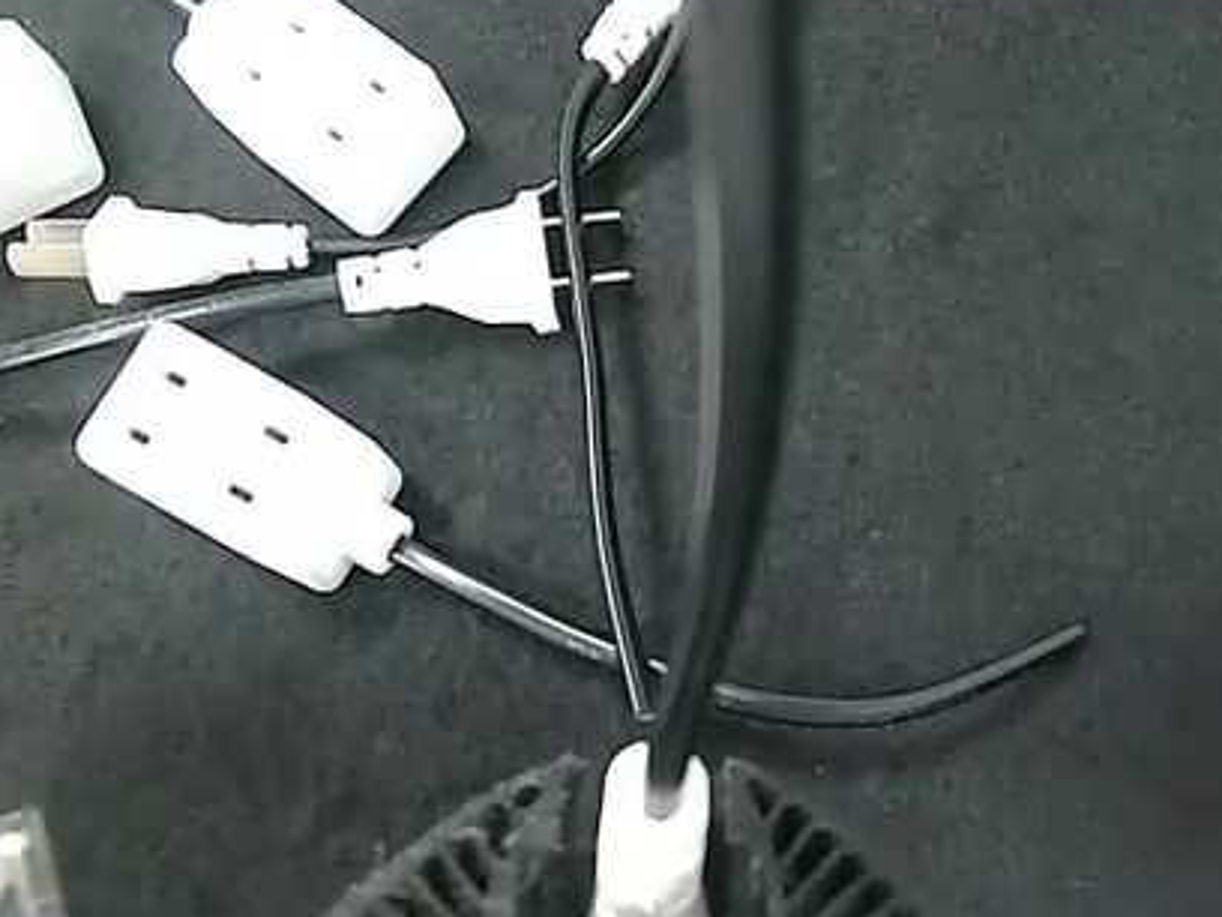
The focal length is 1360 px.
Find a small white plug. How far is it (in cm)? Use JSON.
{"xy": [130, 253], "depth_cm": 26.1}
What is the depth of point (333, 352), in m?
0.26
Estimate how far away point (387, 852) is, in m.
0.24
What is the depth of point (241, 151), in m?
0.27
